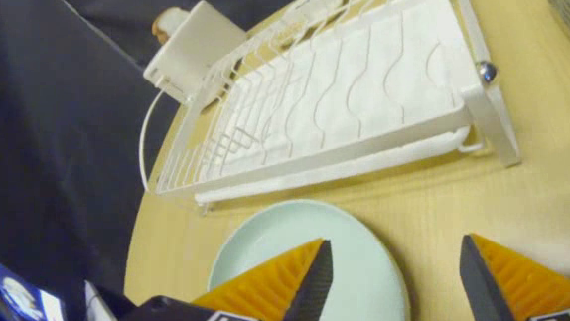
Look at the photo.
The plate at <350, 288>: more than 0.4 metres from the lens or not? no
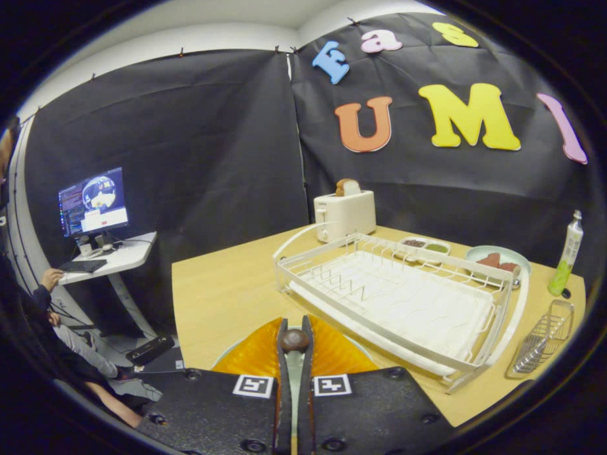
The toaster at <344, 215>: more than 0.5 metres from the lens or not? yes
